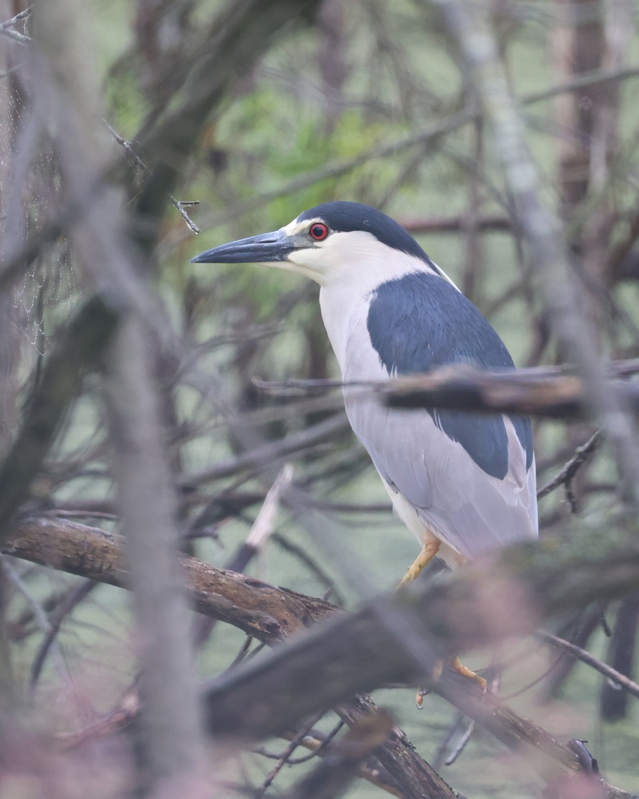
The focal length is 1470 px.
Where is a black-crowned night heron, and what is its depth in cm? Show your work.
Position in the image: (411, 336)
Edge pixels: (318, 205), (500, 544)
Apparent size = √((500 − 318)² + (544 − 205)²) = 385 px
True size ≈ 34.9 cm
Depth = focal length × true size ÷ apparent size = 1470 × 34.9 ÷ 385 = 133.3 cm
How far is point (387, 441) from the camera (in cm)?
133.9
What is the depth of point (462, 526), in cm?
127.5
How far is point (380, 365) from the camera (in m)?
1.338
